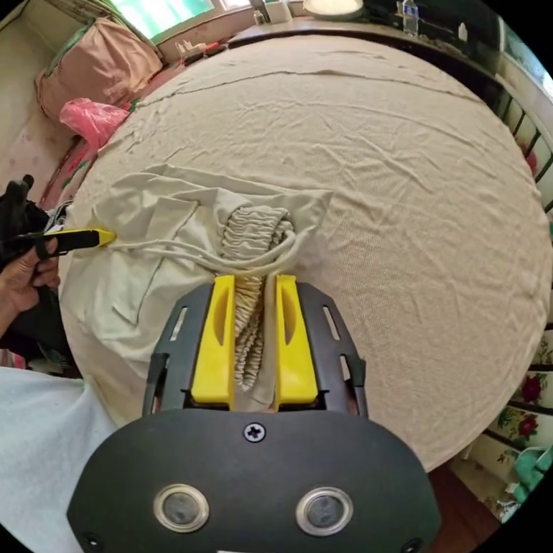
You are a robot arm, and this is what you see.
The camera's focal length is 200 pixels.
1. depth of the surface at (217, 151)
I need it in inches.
12.0 in
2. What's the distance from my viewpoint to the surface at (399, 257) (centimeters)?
20.5 cm
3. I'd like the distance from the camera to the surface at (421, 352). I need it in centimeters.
17.6 cm
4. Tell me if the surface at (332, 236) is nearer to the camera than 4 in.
no
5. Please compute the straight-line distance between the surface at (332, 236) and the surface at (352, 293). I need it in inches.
2.7 in
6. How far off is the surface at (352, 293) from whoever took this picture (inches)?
8.1 in
